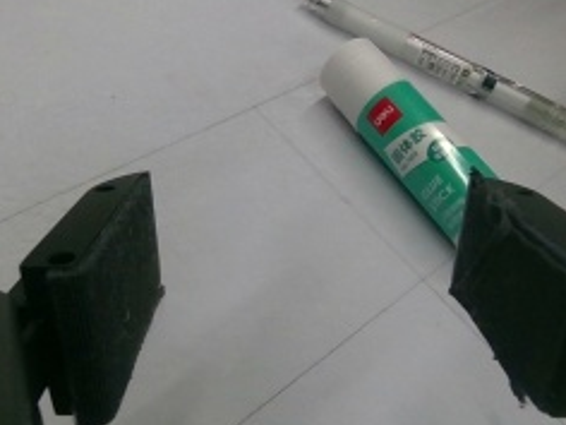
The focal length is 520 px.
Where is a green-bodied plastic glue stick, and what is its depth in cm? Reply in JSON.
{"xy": [401, 126], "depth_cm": 17.7}
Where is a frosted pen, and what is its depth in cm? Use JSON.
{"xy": [495, 87], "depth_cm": 22.0}
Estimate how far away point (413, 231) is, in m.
0.183
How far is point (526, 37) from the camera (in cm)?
25.5
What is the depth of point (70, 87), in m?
0.191
